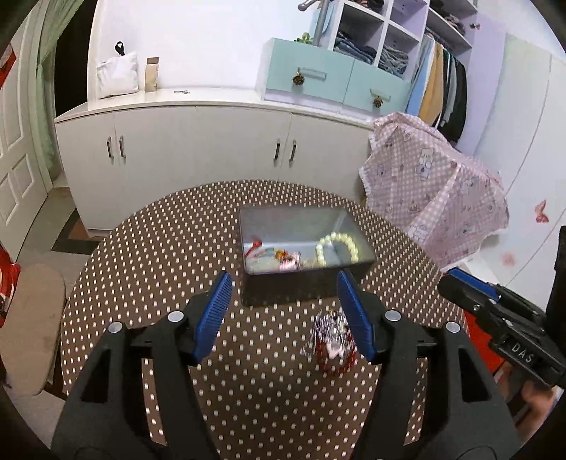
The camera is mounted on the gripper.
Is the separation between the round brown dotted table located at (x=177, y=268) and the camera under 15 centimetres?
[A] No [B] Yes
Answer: [A] No
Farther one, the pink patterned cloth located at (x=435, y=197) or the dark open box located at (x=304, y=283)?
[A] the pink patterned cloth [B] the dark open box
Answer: [A] the pink patterned cloth
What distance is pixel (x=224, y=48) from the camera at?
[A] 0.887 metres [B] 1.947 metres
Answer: [A] 0.887 metres
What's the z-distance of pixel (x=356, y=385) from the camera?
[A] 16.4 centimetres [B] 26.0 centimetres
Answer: [A] 16.4 centimetres
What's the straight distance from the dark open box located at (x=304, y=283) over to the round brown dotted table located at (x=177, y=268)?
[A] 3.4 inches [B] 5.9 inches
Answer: [B] 5.9 inches
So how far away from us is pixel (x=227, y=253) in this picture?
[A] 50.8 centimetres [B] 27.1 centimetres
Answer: [B] 27.1 centimetres
